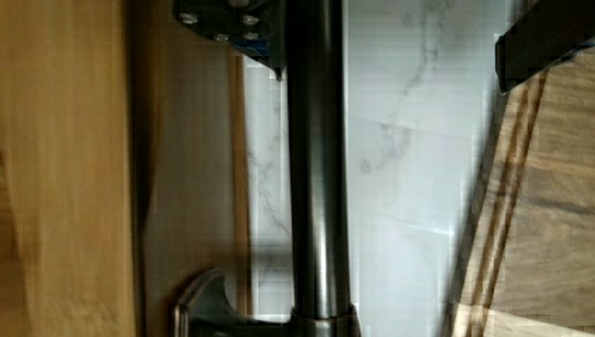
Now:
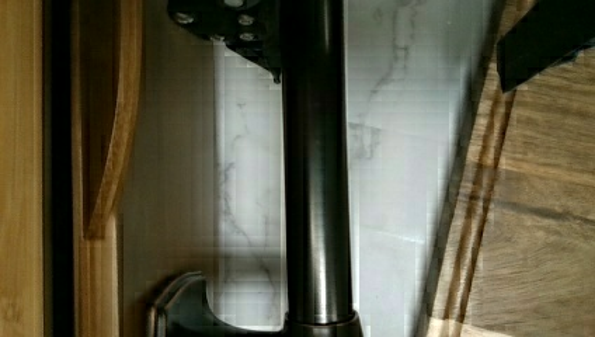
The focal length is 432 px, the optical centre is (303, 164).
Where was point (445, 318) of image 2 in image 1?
[472, 304]
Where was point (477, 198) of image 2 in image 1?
[504, 195]
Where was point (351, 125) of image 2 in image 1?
[382, 126]
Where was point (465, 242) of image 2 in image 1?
[492, 235]
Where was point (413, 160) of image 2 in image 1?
[442, 158]
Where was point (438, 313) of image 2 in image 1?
[466, 300]
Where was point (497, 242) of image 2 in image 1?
[523, 235]
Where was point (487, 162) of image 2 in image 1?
[514, 160]
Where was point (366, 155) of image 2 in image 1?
[397, 154]
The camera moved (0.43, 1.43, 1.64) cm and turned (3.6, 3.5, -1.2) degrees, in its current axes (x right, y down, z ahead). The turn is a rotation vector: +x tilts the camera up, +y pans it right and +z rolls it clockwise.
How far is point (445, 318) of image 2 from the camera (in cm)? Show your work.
Match in image 1: (472, 304)
Lens distortion: small
Without the rotation = (472, 304) rotated by (-3.6, -3.5, 1.2) degrees = (442, 335)
Parallax in y = 335 - 318 = 17 px
Pixels from centre = 335 - 164 = 171 px
Depth = (focal length · move down - pixels from centre · move ahead) / parallax = (432 · 1.43 - 171 · 1.64) / 17 = (617.76 - 280.44) / 17 = 337.32 / 17 = 19.8 cm
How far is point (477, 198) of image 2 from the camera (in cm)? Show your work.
Match in image 1: (504, 195)
Lens distortion: small
Without the rotation = (504, 195) rotated by (-3.6, -3.5, 1.2) degrees = (473, 225)
Parallax in y = 225 - 198 = 27 px
Pixels from centre = 225 - 164 = 61 px
Depth = (focal length · move down - pixels from centre · move ahead) / parallax = (432 · 1.43 - 61 · 1.64) / 27 = (617.76 - 100.04) / 27 = 517.72 / 27 = 19.2 cm
